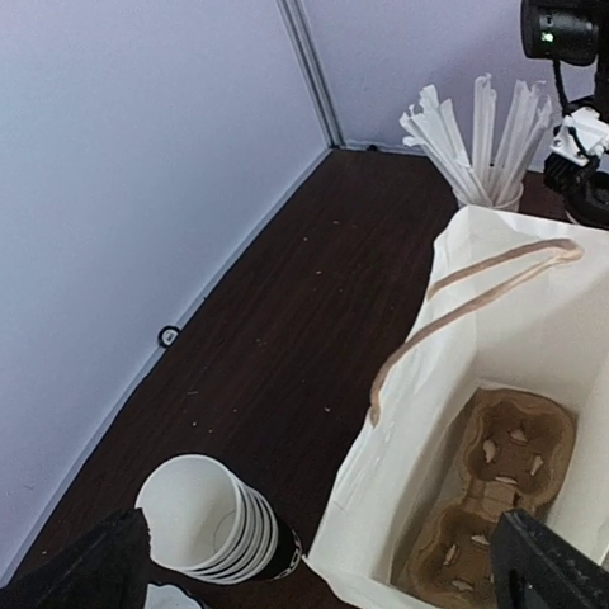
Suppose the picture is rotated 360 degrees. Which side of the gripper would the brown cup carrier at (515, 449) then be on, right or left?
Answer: Right
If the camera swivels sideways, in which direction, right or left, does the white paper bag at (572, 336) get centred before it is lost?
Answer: Right
